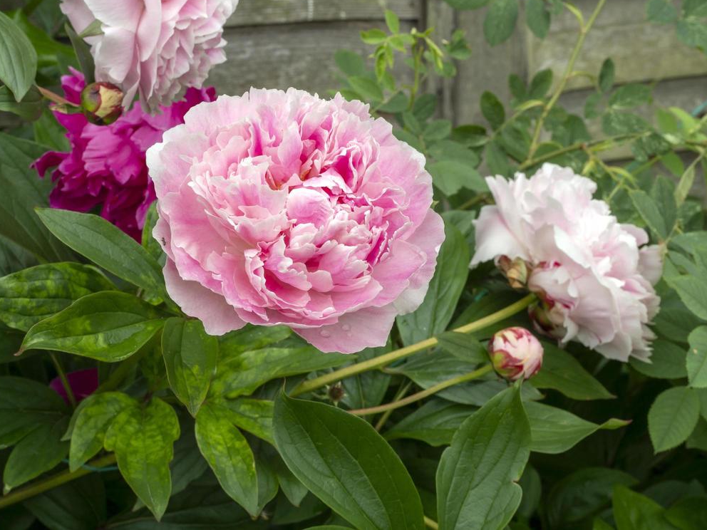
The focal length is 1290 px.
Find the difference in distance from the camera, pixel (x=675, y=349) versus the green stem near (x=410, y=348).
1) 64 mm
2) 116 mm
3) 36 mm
2)
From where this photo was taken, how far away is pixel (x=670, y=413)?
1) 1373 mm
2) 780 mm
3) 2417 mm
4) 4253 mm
2)
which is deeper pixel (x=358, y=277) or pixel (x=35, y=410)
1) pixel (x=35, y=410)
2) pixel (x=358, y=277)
1)
